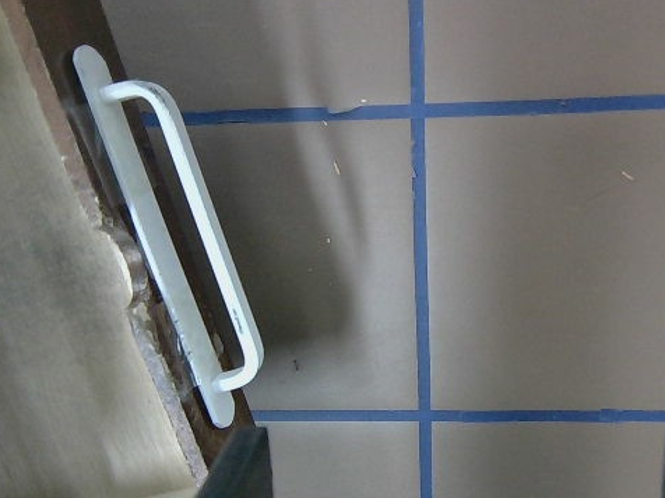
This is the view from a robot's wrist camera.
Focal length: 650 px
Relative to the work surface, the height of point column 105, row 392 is 11 centimeters.
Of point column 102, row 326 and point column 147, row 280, point column 102, row 326 is lower.
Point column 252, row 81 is 0 centimeters above the work surface.
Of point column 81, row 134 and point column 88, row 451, point column 81, row 134 is higher.
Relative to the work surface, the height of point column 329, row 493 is 0 centimeters.
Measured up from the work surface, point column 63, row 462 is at 12 centimeters.
